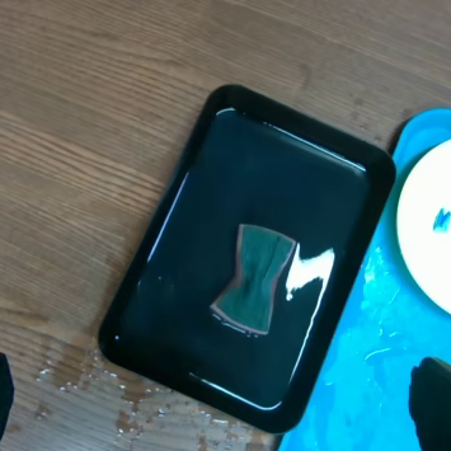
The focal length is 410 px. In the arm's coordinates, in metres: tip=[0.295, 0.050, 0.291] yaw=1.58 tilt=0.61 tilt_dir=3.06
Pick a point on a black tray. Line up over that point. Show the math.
Black tray: at (186, 254)
Where the gripper would land: (192, 312)
Offset right in the picture ≈ -0.007 m
Offset up in the picture ≈ 0.053 m
Picture right, in the arm's axes = (cos(yaw), sin(yaw)) = (cos(1.58), sin(1.58)) = (-0.009, 1.000)
Picture up, in the arm's axes = (-sin(yaw), cos(yaw)) = (-1.000, -0.009)
Move = offset right * picture right + offset up * picture up = -0.007 * (-0.009, 1.000) + 0.053 * (-1.000, -0.009) = (-0.053, -0.007) m
Target = tip + move = (0.295, 0.050) + (-0.053, -0.007) = (0.242, 0.043) m
Distance to move = sqrt((-0.053)^2 + (-0.007)^2) = 0.053 m
Already lined up (within 0.02 m)? 0.053 >= 0.02, so no
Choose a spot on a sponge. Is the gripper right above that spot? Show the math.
Sponge: at (250, 276)
Where the gripper would land: (192, 312)
Offset right in the picture ≈ 0.055 m
Offset up in the picture ≈ 0.033 m
Picture right, in the arm's axes = (cos(yaw), sin(yaw)) = (cos(1.58), sin(1.58)) = (-0.009, 1.000)
Picture up, in the arm's axes = (-sin(yaw), cos(yaw)) = (-1.000, -0.009)
Move = offset right * picture right + offset up * picture up = 0.055 * (-0.009, 1.000) + 0.033 * (-1.000, -0.009) = (-0.033, 0.055) m
Target = tip + move = (0.295, 0.050) + (-0.033, 0.055) = (0.262, 0.105) m
Distance to move = sqrt((-0.033)^2 + 0.055^2) = 0.064 m
Lined up (within 0.02 m)? 0.064 >= 0.02, so no
